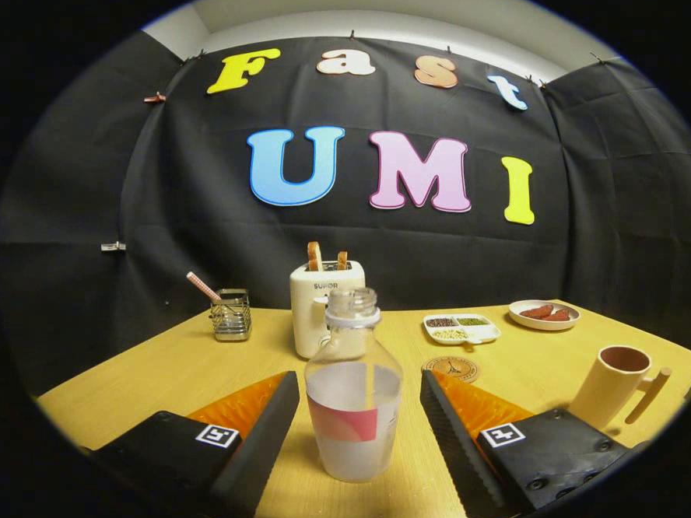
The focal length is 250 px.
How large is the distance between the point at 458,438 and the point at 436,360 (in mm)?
341

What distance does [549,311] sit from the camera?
0.497m

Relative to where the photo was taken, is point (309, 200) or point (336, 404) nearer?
point (336, 404)

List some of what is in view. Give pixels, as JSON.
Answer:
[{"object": "toaster", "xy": [320, 311]}, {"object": "counter", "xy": [156, 376]}]

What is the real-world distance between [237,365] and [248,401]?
12.92 inches

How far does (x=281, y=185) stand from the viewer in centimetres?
73.5

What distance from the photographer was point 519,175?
0.801 meters

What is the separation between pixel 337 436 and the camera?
0.405ft

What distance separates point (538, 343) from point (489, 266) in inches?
18.63

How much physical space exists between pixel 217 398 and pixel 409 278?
0.650 metres

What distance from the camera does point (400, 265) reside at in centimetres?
77.0

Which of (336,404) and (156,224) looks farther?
(156,224)

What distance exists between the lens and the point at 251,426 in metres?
0.078

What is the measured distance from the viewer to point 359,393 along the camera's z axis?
12.1cm

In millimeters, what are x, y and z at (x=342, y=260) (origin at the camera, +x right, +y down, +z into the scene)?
(-5, 4, 477)

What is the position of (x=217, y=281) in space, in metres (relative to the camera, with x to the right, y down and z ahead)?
(-0.407, 0.078, 0.734)

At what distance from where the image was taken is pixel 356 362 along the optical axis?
0.418ft
